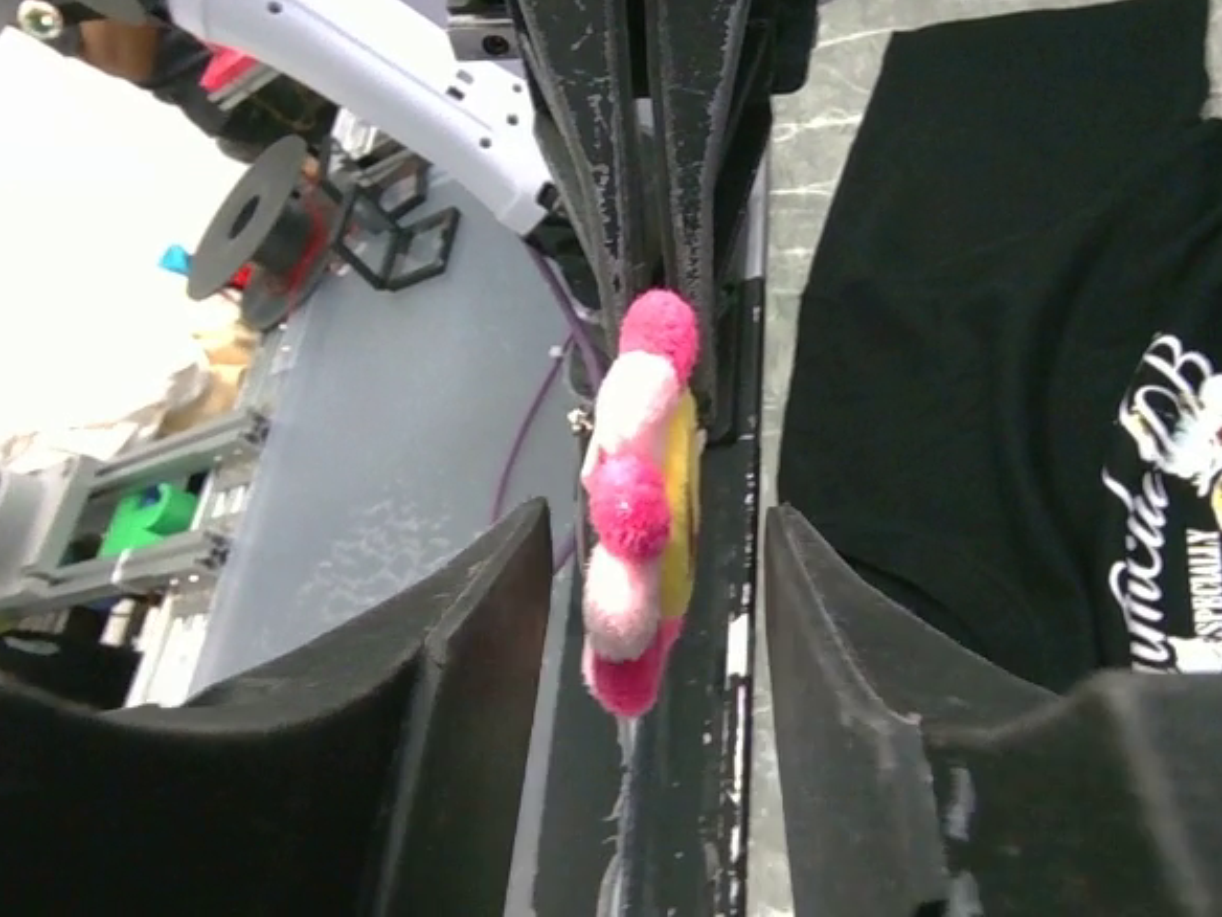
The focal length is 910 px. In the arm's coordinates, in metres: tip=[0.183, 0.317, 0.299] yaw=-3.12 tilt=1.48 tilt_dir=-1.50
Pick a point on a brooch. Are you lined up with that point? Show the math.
Brooch: at (641, 478)
Spot straight below the gripper: (1057, 814)
Gap right in the image ≈ 0.014 m (measured in the arm's xy plane; from this camera angle, the point appears left of the landing spot)
Gap up in the image ≈ -0.007 m (measured in the arm's xy plane; from this camera angle, the point appears above the landing spot)
Image right, in the arm's axes = (cos(yaw), sin(yaw)) = (cos(-3.12), sin(-3.12)) = (-1.000, -0.022)
Image up, in the arm's axes = (-sin(yaw), cos(yaw)) = (0.022, -1.000)
Move = gap right × image right + gap up × image up = 0.014 × (-1.000, -0.022) + (-0.007) × (0.022, -1.000) = (-0.014, 0.007) m
Target = tip + move = (0.183, 0.317) + (-0.014, 0.007) = (0.169, 0.324) m
Distance to move = √((-0.014)² + 0.007²) = 0.016 m
Lined up (within 0.02 m)? 0.016 < 0.02, so yes
